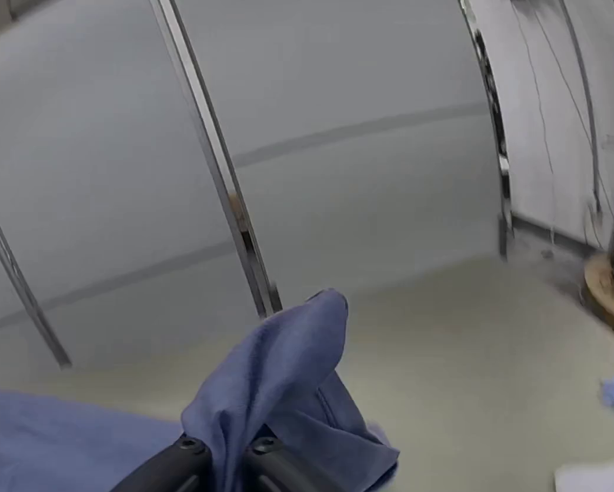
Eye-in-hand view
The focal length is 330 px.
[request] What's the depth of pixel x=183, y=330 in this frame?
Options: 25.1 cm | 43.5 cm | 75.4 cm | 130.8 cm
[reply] 130.8 cm
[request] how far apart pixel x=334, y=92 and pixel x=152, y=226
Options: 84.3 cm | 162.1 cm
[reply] 84.3 cm
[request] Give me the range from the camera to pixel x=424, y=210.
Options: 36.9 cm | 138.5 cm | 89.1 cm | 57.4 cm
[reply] 138.5 cm
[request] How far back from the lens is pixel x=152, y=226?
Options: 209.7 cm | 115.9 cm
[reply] 115.9 cm
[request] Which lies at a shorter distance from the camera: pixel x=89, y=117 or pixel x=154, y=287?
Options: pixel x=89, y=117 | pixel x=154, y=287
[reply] pixel x=89, y=117
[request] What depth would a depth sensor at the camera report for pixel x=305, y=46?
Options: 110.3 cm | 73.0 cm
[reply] 110.3 cm
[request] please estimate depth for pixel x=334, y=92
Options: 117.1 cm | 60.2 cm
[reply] 117.1 cm
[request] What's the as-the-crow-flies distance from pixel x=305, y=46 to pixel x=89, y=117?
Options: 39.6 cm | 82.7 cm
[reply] 82.7 cm
